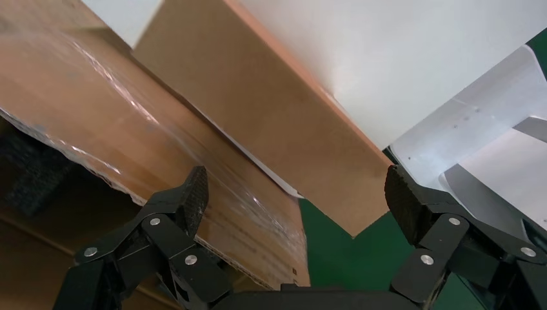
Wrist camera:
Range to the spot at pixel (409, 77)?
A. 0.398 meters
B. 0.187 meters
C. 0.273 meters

A.

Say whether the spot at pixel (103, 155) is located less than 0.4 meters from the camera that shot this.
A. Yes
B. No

A.

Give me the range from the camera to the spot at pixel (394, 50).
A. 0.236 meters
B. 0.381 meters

B.

